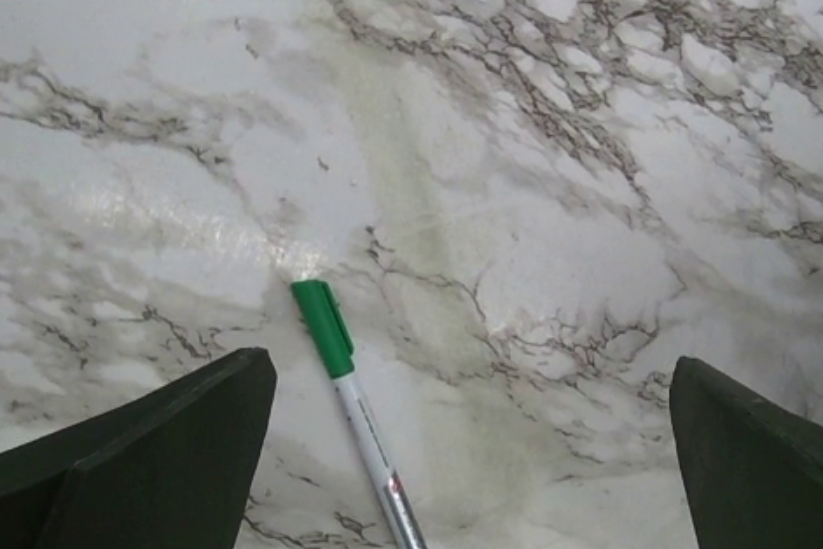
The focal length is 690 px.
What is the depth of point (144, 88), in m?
0.27
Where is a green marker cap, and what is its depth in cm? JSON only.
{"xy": [315, 298], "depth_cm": 27.6}
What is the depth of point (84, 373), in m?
0.25
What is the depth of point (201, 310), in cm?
26.8
